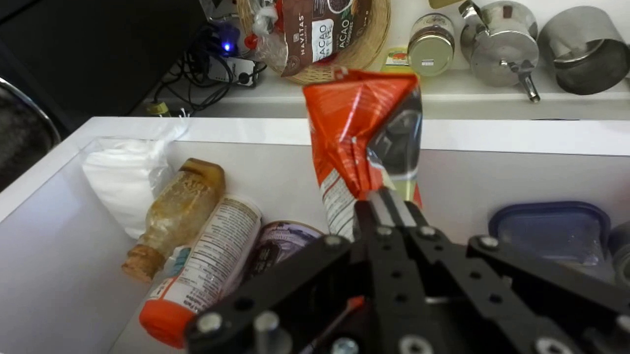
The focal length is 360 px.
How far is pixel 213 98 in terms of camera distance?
77.6cm

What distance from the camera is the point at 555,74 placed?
56.0 centimetres

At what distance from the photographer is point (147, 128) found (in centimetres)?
36.4

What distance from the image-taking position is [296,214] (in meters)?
0.37

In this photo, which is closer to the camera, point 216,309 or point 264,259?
point 216,309

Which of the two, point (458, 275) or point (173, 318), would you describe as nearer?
point (458, 275)

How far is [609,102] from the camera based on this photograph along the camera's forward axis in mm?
576

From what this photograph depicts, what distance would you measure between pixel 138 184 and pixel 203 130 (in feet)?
0.26

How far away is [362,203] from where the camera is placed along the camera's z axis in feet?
0.54

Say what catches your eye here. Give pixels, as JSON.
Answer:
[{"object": "packet", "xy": [339, 123]}]

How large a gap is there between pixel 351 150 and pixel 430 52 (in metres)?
0.47

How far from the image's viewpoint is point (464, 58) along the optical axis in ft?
2.16

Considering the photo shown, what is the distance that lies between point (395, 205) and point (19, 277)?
1.109 ft

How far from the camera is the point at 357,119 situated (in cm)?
18.8

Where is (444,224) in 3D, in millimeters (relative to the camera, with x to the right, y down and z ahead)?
(113, 41, 315)

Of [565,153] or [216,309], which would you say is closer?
[216,309]

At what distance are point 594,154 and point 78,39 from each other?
1.599 ft

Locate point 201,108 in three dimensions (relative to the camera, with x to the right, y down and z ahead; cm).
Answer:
(-24.5, -14.8, 77.4)
